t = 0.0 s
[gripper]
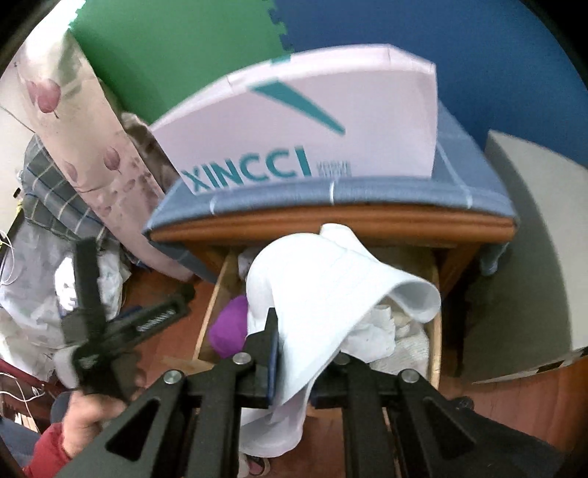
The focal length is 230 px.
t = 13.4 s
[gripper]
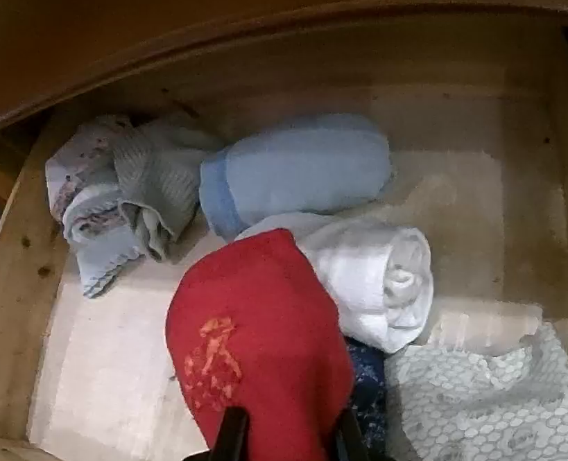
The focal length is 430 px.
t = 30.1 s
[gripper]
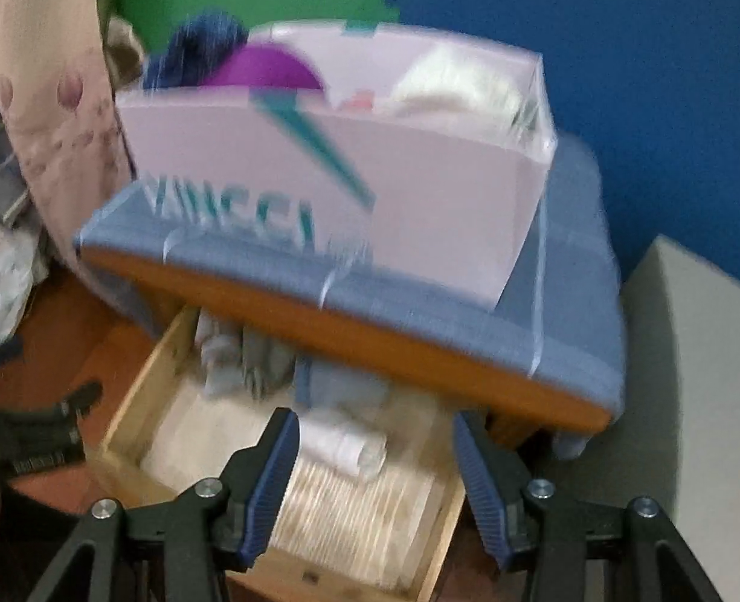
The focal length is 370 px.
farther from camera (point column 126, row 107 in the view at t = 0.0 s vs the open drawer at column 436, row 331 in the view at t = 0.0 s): point column 126, row 107 in the view at t = 0.0 s
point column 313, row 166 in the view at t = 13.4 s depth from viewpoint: 22 cm
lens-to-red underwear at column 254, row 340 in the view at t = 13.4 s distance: 11 cm
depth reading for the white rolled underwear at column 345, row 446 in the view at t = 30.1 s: 34 cm
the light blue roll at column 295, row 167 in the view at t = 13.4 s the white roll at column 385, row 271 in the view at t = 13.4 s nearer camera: the white roll
